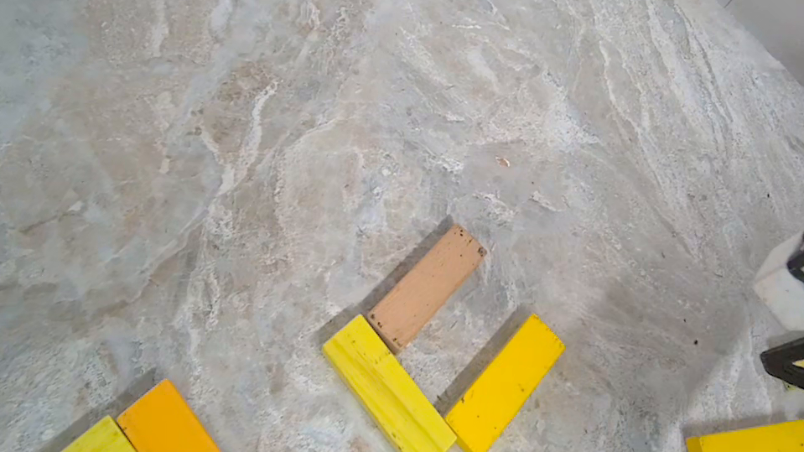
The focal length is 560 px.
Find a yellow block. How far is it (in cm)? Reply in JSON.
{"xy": [532, 350], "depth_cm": 35.5}
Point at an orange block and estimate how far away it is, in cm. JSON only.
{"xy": [168, 437], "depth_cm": 28.3}
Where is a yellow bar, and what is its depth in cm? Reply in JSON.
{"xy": [376, 377], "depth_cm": 32.4}
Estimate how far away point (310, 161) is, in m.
0.38
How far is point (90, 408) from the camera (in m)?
0.29
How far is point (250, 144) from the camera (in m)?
0.38
